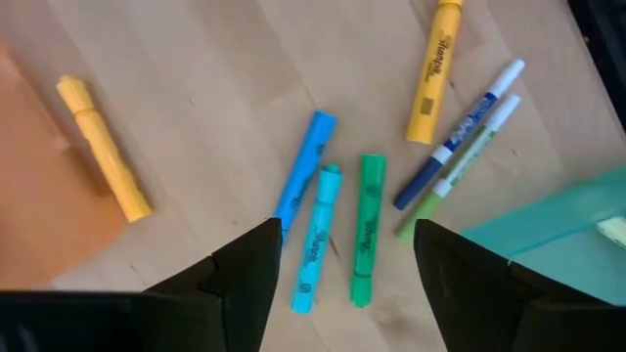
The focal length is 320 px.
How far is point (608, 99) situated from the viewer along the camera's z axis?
0.230m

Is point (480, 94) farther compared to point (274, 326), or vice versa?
point (274, 326)

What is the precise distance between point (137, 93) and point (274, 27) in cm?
12.0

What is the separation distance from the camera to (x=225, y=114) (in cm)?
24.8

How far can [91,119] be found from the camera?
0.242 m

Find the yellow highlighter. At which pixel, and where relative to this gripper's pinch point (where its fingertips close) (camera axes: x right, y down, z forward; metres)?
(433, 71), offset (0.072, -0.094, 0.109)

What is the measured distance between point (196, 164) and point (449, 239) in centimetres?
21.6

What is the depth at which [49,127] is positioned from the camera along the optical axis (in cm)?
25.8

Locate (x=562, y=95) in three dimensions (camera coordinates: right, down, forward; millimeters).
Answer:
(183, -62, 231)

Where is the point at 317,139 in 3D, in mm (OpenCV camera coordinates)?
(1, -29, 230)

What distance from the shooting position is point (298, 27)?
23.5 cm

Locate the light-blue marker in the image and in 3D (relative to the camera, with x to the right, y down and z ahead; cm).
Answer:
(317, 240), at (0.1, 4.6, 24.1)

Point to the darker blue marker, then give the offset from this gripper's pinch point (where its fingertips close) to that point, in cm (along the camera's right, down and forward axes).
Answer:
(302, 176), offset (-2.0, -2.1, 12.5)

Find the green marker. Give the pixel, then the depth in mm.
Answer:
(369, 232), 238 mm

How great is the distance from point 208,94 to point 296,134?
7.6 cm

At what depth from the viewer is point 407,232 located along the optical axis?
0.247 metres

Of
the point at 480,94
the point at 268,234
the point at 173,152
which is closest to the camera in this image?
the point at 268,234

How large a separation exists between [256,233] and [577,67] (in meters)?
0.267

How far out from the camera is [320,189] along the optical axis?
236 mm

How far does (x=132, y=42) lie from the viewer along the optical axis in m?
0.244

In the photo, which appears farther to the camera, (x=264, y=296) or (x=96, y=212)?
(x=96, y=212)
